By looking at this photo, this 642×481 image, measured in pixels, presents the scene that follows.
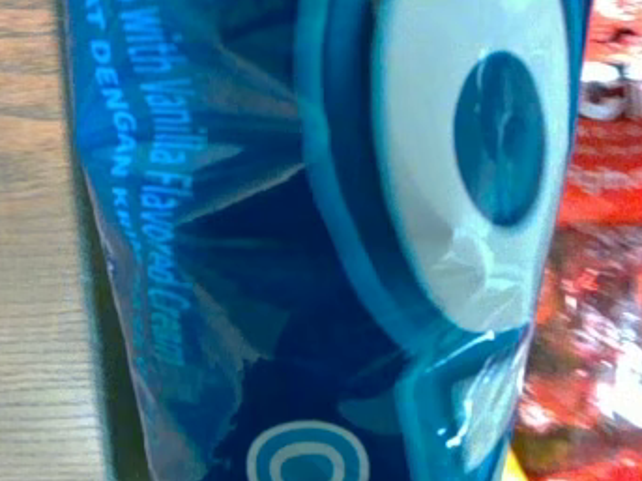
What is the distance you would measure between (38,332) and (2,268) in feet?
0.083

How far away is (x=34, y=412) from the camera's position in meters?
0.214

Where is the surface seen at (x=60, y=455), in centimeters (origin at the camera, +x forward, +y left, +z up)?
(21.6, 9.5, -7.9)

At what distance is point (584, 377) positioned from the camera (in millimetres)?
167

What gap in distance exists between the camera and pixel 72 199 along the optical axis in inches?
8.03

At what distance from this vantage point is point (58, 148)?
0.202 meters

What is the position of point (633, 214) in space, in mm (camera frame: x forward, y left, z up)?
(154, -78, 6)

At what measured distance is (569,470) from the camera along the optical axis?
173 mm

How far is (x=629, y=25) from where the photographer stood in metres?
0.164

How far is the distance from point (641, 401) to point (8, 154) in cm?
20.7

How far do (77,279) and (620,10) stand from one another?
7.26 inches

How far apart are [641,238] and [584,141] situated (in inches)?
1.14

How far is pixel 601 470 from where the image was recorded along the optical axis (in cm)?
17.1

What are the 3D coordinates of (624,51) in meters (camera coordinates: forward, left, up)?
(0.168, -0.082, 0.051)

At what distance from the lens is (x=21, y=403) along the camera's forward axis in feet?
0.699

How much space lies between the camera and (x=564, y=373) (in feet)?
0.559
